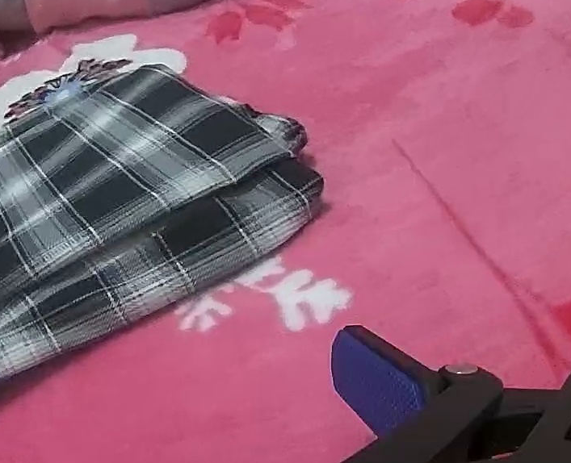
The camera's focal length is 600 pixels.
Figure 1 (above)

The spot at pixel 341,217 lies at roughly 269 mm from the camera.
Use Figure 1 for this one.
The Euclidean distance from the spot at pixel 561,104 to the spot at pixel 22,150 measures 315 mm.
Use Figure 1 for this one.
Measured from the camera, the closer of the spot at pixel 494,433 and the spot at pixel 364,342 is the spot at pixel 494,433.
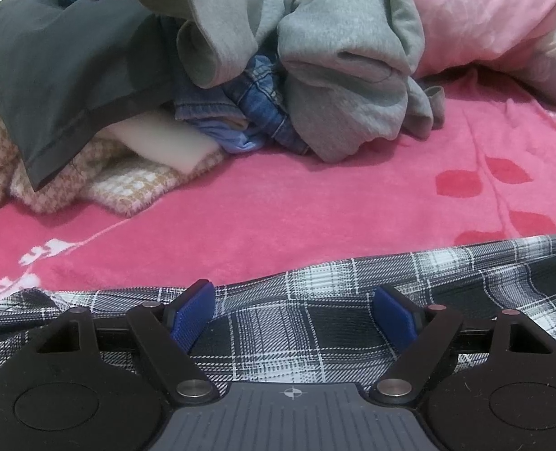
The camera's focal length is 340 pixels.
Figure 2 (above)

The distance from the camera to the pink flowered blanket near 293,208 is 224 mm.
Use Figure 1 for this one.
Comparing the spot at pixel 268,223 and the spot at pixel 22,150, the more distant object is the spot at pixel 22,150.
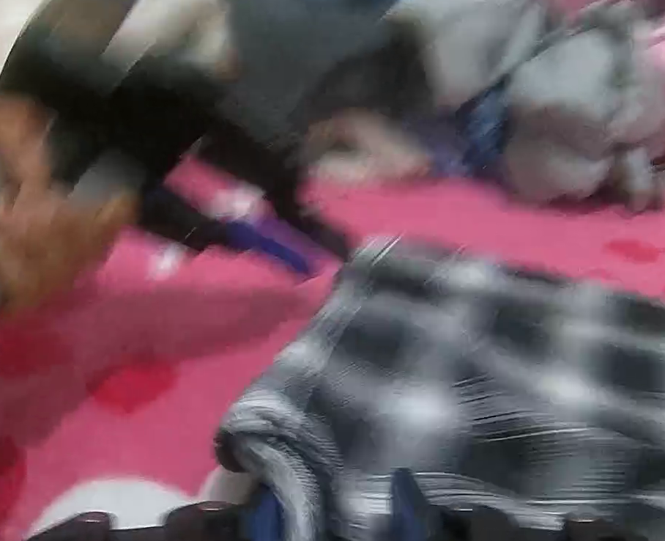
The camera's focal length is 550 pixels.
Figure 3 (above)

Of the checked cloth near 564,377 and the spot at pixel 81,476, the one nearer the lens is the spot at pixel 81,476.
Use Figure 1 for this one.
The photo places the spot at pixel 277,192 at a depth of 265 mm.
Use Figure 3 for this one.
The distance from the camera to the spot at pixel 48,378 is 230 mm.
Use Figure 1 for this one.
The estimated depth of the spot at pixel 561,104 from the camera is 291 mm.
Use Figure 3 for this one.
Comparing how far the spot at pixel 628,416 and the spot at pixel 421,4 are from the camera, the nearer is the spot at pixel 628,416.
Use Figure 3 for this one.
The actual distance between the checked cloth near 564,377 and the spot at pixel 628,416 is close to 34 mm.
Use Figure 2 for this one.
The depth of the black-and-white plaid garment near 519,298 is 133 mm.
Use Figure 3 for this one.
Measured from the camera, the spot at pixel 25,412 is 211 mm away.
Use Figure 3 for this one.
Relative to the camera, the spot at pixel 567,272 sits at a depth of 346 mm.
